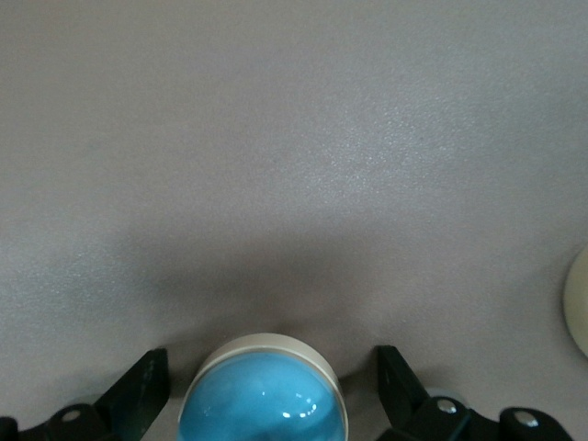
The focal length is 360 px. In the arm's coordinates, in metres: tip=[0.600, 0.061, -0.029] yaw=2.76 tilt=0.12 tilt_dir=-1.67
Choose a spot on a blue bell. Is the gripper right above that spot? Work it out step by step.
Blue bell: pixel (265, 396)
Spot straight below the gripper: (272, 351)
Gap right in the image ~ 0.002 m
Gap up in the image ~ 0.003 m
Image right, in the arm's axes = (cos(yaw), sin(yaw)) = (cos(2.76), sin(2.76)) = (-0.928, 0.372)
Image up, in the arm's axes = (-sin(yaw), cos(yaw)) = (-0.372, -0.928)
Move = gap right * image right + gap up * image up = 0.002 * (-0.928, 0.372) + 0.003 * (-0.372, -0.928) = (-0.003, -0.002) m
Target = tip + move = (0.600, 0.061) + (-0.003, -0.002) = (0.597, 0.059) m
Distance to move = sqrt((-0.003)**2 + (-0.002)**2) = 0.004 m
Lined up (within 0.02 m)? 0.004 < 0.02, so yes
